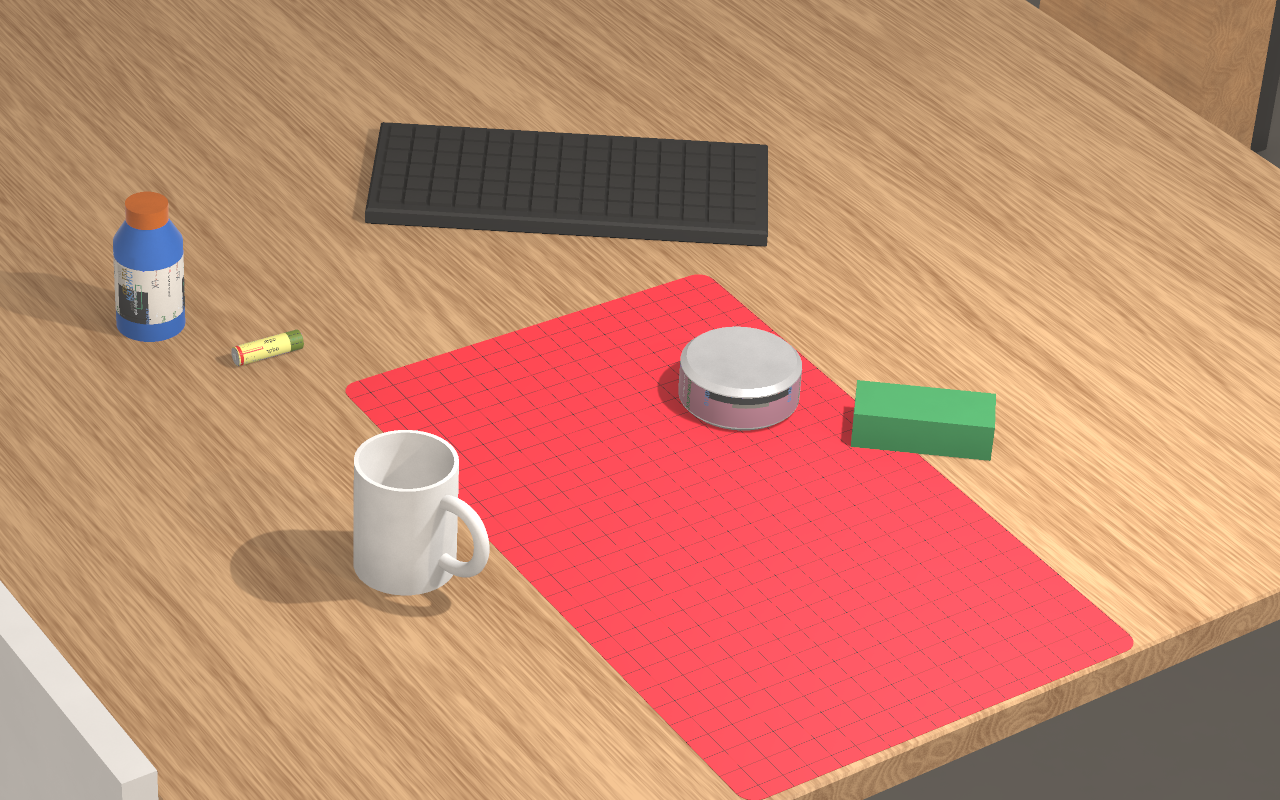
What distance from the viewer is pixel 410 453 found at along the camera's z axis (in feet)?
7.36

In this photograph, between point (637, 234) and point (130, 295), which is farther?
point (637, 234)

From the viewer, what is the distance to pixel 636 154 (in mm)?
2663

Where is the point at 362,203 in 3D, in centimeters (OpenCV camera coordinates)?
(-20.9, -14.8, 261.7)

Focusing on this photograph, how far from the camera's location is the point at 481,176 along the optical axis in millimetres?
2631

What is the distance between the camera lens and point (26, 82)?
2.74 metres

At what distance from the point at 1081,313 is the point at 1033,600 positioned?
1.150ft

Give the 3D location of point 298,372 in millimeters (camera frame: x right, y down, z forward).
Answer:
(-239, -19, 2430)

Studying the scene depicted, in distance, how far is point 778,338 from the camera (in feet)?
7.98

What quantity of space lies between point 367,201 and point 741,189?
283 mm

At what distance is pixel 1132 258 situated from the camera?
2608 millimetres

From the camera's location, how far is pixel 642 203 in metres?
2.61

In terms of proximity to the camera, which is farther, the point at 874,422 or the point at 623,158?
the point at 623,158

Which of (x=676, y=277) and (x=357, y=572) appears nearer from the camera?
(x=357, y=572)

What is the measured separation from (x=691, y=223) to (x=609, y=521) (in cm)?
36.1

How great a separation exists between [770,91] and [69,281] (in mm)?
610

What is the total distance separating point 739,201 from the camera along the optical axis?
2614 millimetres
